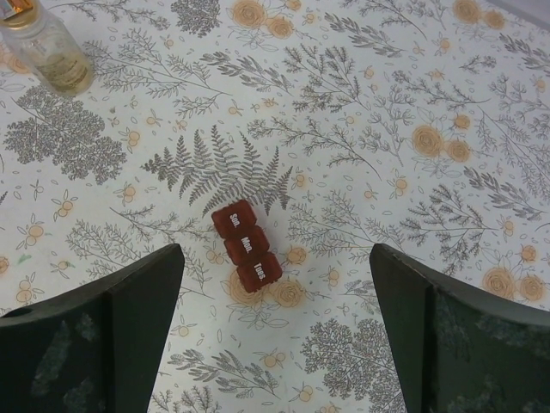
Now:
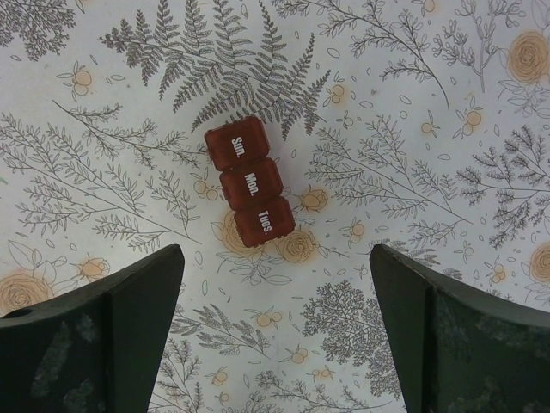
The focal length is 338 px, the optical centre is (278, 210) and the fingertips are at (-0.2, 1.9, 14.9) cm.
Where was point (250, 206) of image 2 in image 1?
[247, 261]
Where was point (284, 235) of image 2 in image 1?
[276, 281]
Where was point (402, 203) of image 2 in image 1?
[364, 250]
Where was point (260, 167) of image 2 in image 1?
[252, 232]
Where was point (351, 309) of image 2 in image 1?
[342, 344]
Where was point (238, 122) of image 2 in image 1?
[233, 204]
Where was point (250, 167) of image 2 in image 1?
[244, 233]
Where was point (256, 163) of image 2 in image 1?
[248, 230]
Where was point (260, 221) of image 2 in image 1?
[256, 271]
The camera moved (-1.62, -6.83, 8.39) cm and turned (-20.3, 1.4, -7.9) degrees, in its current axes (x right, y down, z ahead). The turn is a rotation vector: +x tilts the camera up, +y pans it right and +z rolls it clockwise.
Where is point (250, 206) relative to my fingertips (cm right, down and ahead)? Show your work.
In image 1: (247, 261)
Lens distortion: small
Corrected for the turn = (247, 261) rotated by (20.3, -1.4, 7.9) degrees = (240, 135)
Parallax in y = 135 - 206 = -71 px
Pixels from centre = 135 - 210 = -75 px
Depth = (focal length * move down - pixels from centre * move ahead) / parallax = (338 * (-6.83) - (-75) * 8.39) / (-71) = (-2308.54 - (-629.25)) / (-71) = -1679.29 / (-71) = 23.7 cm
Right of the camera = (x - centre x) * depth / focal length = (250 - 278) * 23.7 / 338 = -2.0 cm
Down from the camera = (y - centre y) * depth / focal length = (206 - 210) * 23.7 / 338 = -0.3 cm
From the fingertips = (right, down, depth) - fingertips = (-2.0, -0.3, 23.7) - (-0.2, 1.9, 14.9) = (-1.8, -2.2, 8.8) cm
Between the fingers? no
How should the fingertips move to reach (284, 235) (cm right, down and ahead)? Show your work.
In image 1: (276, 281)
Lens distortion: small
Corrected for the turn = (276, 281) rotated by (20.3, -1.4, 7.9) degrees = (266, 159)
Parallax in y = 159 - 235 = -76 px
Pixels from centre = 159 - 210 = -51 px
Depth = (focal length * move down - pixels from centre * move ahead) / parallax = (338 * (-6.83) - (-51) * 8.39) / (-76) = (-2308.54 - (-427.89)) / (-76) = -1880.65 / (-76) = 24.7 cm
Right of the camera = (x - centre x) * depth / focal length = (284 - 278) * 24.7 / 338 = 0.4 cm
Down from the camera = (y - centre y) * depth / focal length = (235 - 210) * 24.7 / 338 = 1.8 cm
From the fingertips = (right, down, depth) - fingertips = (0.4, 1.8, 24.7) - (-0.2, 1.9, 14.9) = (0.6, -0.1, 9.8) cm
Between the fingers? no
